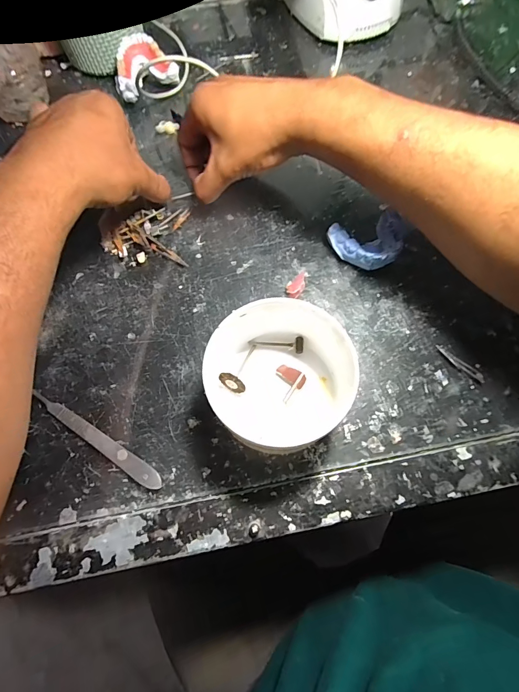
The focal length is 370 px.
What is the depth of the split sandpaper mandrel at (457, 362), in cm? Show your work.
Endpoints: (435, 347), (484, 381)
True size: about 4.6 cm
Size in pixels = sqrt((484 - 435)^2 + (381 - 347)^2) = 60 px
Depth = focal length * true size / size in pixels = 370 * 4.6 / 60 = 28.4 cm
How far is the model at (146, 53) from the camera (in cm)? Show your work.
Endpoints: (135, 33), (135, 103)
True size: about 7.2 cm
Size in pixels = 103 - 33 = 70 px
Depth = focal length * true size / size in pixels = 370 * 7.2 / 70 = 38.1 cm
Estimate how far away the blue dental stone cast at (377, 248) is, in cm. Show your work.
Endpoints: (333, 251), (412, 228)
True size: about 6.8 cm
Size in pixels = sqrt((412 - 333)^2 + (251 - 228)^2) = 82 px
Depth = focal length * true size / size in pixels = 370 * 6.8 / 82 = 30.7 cm
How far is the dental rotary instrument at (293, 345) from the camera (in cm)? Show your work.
Endpoints: (249, 345), (303, 345)
True size: about 4.1 cm
Size in pixels = 303 - 249 = 54 px
Depth = focal length * true size / size in pixels = 370 * 4.1 / 54 = 28.1 cm
